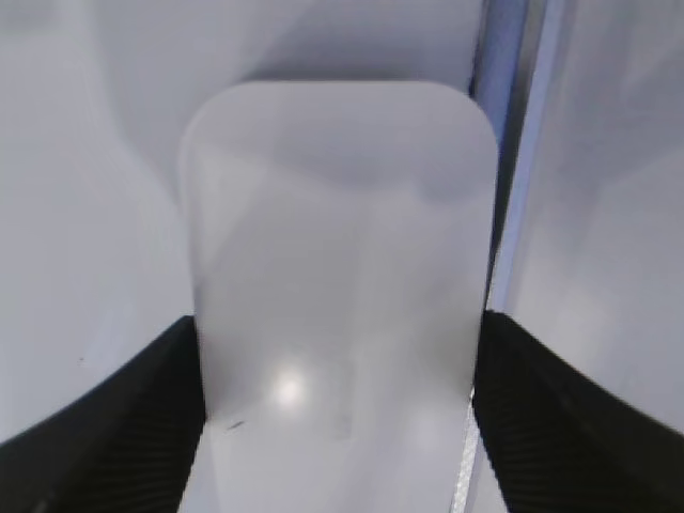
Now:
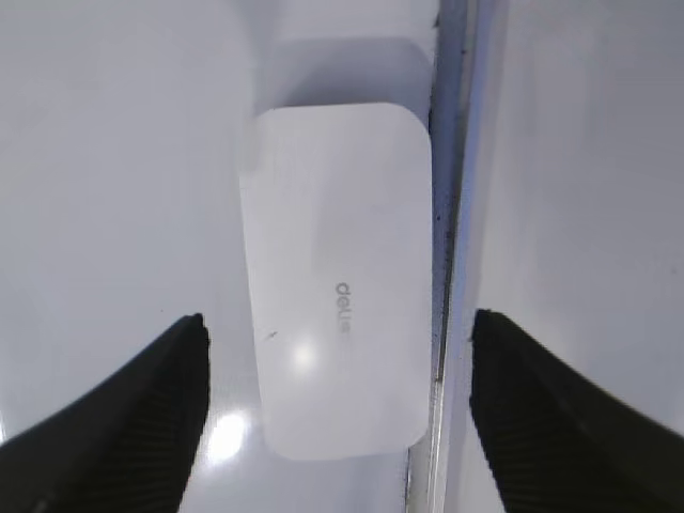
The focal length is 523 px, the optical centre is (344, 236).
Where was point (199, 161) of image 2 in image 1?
[115, 152]
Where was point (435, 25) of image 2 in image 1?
out of view
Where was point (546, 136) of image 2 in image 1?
[629, 112]
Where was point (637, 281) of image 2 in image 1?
out of view
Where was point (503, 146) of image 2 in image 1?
[568, 127]
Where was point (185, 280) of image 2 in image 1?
[108, 318]
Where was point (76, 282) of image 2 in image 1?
out of view
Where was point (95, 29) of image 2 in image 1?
out of view
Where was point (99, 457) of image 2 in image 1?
on the gripper
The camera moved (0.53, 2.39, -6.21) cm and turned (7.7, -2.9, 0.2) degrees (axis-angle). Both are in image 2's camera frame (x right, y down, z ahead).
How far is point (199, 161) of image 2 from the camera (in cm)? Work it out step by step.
In image 1: (115, 152)
Lens distortion: small
With the camera's turn undone = (115, 152) rotated by (-7.7, 2.9, -0.2) degrees = (148, 225)
Parallax in y = 225 − 161 = 64 px
Pixels from centre = 225 − 236 = -11 px
Depth = (focal length × move down − pixels from centre × move ahead) / parallax = (523 × 2.39 − (-11) × (-6.21)) / 64 = (1249.97 − 68.31) / 64 = 1181.66 / 64 = 18.5 cm
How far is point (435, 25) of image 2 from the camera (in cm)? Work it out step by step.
In image 1: out of view, so can't triangulate
Estimated depth ≈ 17.6 cm
